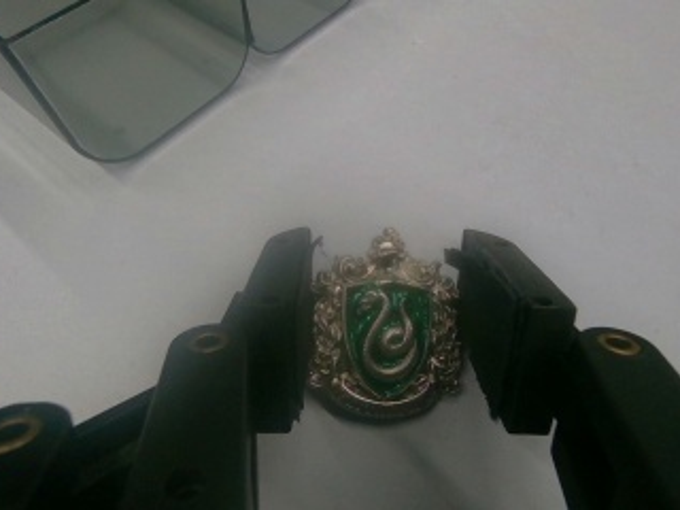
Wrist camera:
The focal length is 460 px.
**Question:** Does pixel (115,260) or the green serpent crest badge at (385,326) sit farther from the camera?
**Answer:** pixel (115,260)

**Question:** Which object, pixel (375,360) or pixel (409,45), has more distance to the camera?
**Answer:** pixel (409,45)

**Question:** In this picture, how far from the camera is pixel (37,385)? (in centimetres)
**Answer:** 10.2 cm

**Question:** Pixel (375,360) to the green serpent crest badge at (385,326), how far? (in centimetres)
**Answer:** 0.6 cm

